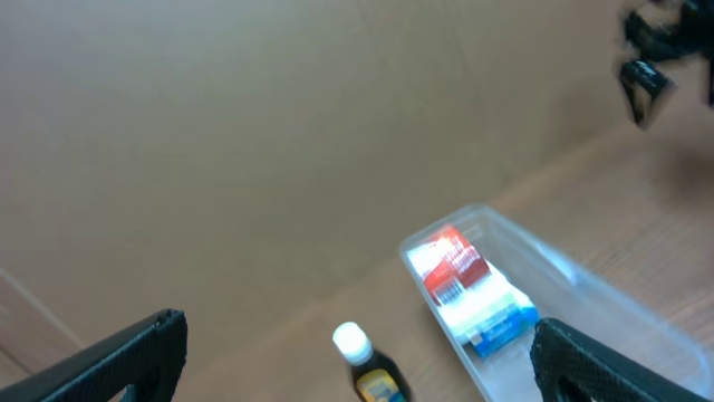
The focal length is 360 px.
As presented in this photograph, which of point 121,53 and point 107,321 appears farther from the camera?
point 107,321

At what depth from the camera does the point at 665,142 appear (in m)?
0.59

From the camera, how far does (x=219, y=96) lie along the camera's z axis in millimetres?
547

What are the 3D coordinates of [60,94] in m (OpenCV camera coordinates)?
(-0.415, -0.150, 0.499)

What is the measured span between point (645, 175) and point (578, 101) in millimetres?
212

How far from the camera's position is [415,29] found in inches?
23.09

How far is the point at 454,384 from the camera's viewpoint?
0.40 meters

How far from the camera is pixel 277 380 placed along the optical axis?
0.55 meters

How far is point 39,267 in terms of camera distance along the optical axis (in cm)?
55.4

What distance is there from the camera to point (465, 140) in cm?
65.7

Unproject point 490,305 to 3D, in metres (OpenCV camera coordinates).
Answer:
(0.139, 0.109, 0.383)

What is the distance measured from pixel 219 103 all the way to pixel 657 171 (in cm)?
66.9

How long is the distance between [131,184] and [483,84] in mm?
603

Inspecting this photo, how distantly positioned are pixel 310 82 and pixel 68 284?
0.50 meters

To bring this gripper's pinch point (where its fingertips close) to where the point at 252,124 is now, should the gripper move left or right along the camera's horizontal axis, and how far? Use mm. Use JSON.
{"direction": "left", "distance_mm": 166}

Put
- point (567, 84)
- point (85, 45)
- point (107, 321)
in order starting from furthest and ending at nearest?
1. point (567, 84)
2. point (107, 321)
3. point (85, 45)

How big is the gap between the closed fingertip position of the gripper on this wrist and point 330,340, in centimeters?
51.1

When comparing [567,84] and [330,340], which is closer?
[330,340]

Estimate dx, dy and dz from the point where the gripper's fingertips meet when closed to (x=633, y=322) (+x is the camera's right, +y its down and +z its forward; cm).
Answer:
(27.7, 8.7, 26.6)

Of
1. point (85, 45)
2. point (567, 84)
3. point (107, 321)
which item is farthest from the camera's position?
point (567, 84)

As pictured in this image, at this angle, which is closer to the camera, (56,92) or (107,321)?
(56,92)

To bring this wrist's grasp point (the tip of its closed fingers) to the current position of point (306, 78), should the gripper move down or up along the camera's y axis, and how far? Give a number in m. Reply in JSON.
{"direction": "up", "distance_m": 0.228}

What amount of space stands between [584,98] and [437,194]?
339mm

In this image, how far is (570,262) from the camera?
466 mm

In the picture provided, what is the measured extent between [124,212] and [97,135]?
0.12 m

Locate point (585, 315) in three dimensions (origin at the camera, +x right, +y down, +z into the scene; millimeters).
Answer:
(248, 124, 393)

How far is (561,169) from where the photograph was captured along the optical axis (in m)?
0.67
